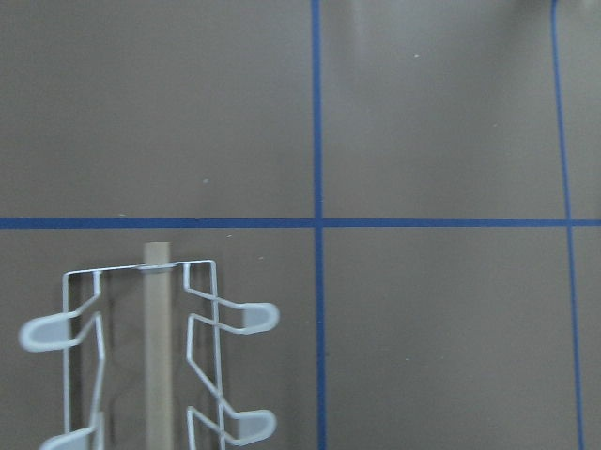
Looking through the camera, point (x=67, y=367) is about thirty-nine centimetres away.
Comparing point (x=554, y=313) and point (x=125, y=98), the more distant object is point (x=554, y=313).
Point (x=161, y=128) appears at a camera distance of forty-four centimetres.
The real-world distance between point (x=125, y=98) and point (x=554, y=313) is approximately sixty-two centimetres.
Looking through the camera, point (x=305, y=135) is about fifty centimetres away.
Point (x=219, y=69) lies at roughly forty-seven centimetres from the camera.
